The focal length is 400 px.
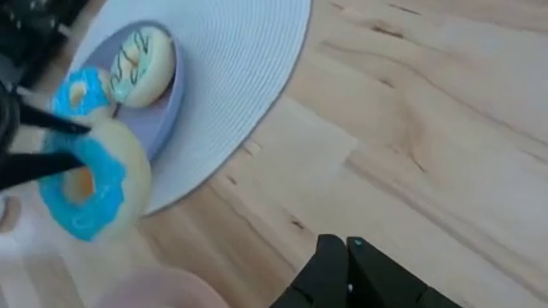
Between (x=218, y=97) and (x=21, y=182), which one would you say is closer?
(x=21, y=182)

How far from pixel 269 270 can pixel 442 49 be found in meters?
0.193

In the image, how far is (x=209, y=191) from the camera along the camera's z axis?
0.340m

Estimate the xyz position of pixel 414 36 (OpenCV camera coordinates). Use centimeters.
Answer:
(10.0, -8.4, 28.3)

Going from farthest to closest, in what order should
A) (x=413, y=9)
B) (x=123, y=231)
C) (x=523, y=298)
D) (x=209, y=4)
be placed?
1. (x=209, y=4)
2. (x=413, y=9)
3. (x=123, y=231)
4. (x=523, y=298)

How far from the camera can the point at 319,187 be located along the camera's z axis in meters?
0.280

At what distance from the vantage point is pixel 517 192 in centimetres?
20.7

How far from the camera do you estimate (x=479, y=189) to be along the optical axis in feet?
0.719

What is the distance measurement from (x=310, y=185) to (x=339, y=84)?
0.081 metres

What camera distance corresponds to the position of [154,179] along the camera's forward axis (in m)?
0.381

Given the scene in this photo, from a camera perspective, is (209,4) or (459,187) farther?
(209,4)

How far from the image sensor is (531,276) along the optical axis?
0.189 metres

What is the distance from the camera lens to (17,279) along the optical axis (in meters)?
0.457

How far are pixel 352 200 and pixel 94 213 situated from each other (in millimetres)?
162

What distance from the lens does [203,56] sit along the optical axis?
1.350 ft

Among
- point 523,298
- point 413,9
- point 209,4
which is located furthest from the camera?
point 209,4

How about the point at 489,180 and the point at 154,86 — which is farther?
the point at 154,86

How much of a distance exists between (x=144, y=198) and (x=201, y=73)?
7.00 inches

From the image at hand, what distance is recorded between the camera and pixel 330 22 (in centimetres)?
33.4

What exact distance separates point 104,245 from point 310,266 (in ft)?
1.174

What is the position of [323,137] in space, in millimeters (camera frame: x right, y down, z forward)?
(37, -12, 295)

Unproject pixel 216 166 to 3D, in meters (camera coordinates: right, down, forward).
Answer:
(-0.048, 0.011, 0.342)

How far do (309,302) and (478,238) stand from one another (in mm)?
180
